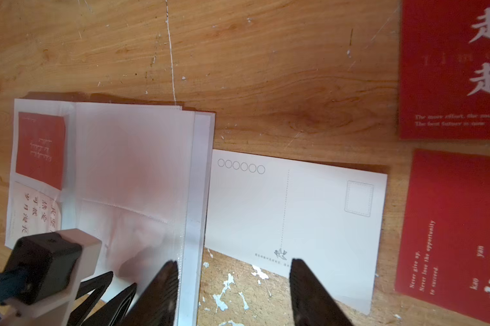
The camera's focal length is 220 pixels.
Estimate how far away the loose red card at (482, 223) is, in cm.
12.5
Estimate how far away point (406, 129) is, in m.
0.14
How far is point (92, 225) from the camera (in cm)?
29.1
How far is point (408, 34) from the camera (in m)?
0.14
